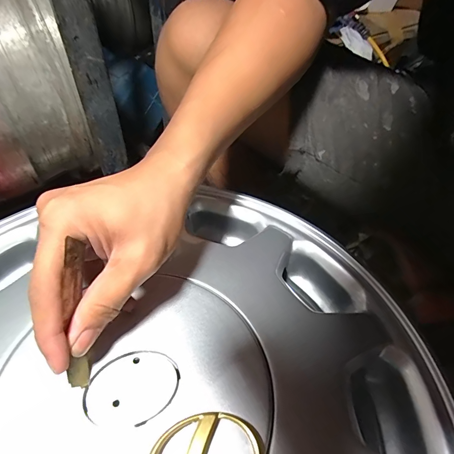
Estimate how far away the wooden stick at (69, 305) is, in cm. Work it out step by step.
Opposite edges: (72, 238), (78, 387)
Physical size ≈ 8.8 cm
Apparent size = √((78 - 72)² + (387 - 238)²) = 149 px
Focal length ≈ 330 px
Depth = focal length × physical size / apparent size = 330 × 8.8 / 149 = 19.5 cm
